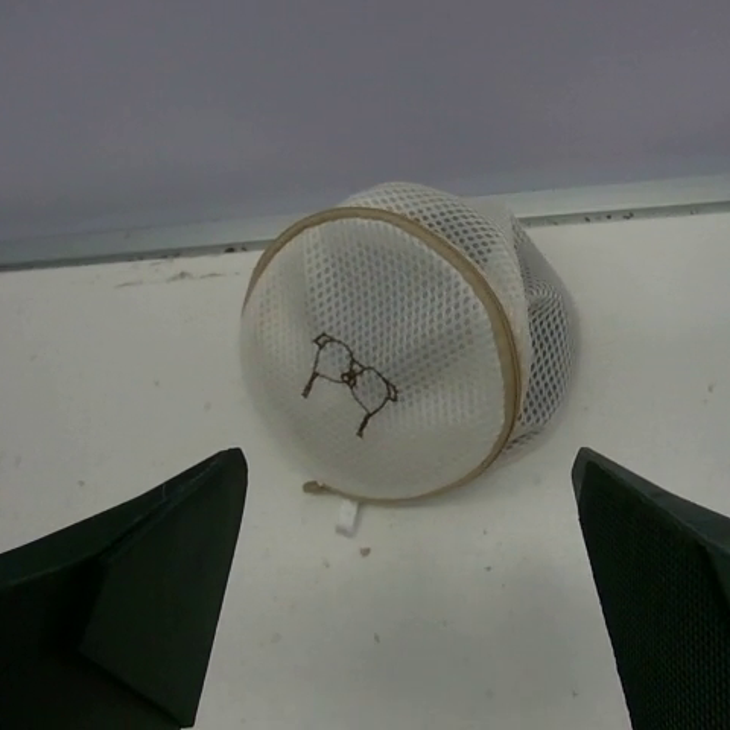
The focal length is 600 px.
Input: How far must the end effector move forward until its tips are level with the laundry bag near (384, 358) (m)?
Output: 0.117 m
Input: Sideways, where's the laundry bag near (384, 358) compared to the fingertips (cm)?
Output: 1.2 cm left
